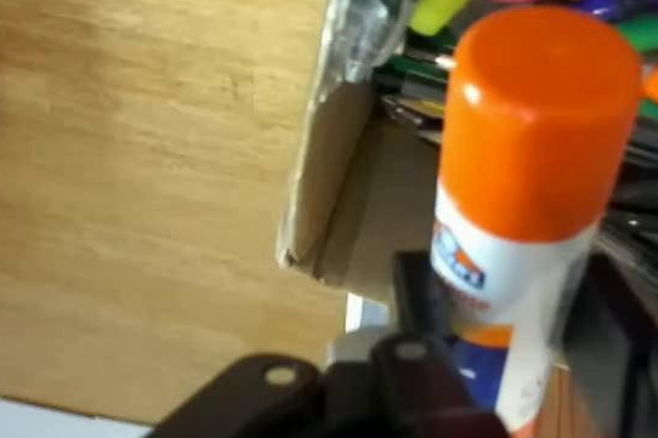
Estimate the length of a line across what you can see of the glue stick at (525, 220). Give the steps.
Real size ~ 2.6 cm
Edge pixels: (437, 192), (592, 242)
Size in pixels = sqrt((592 - 437)**2 + (242 - 192)**2) = 163 px
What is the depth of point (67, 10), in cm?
160.9
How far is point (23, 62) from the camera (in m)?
1.722
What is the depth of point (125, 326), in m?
2.292
